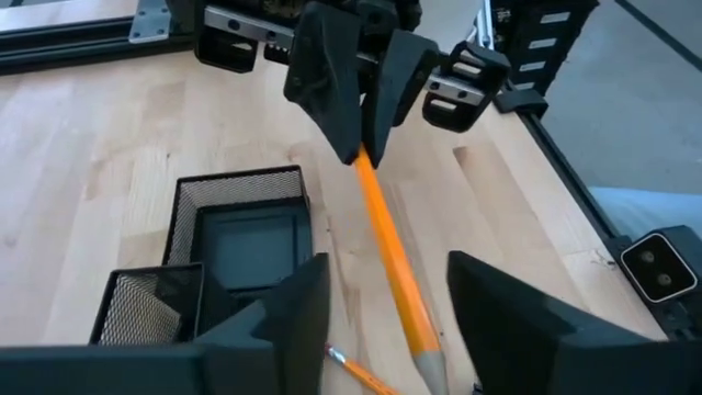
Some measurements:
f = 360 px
If you cropped rows off the bottom of the photo one at a time, which of the orange pencil at 357,371 or the long pencil at 396,256 would disappear first?
Answer:
the orange pencil
Which of the orange pencil at 357,371 or the long pencil at 396,256 survives longer if the picture is cropped upward from its bottom?
Answer:
the long pencil
Under the rule 'ignore the long pencil at 396,256 unless it is the nearer of it and the orange pencil at 357,371 to the lens', is the long pencil at 396,256 ignored?
Answer:
no
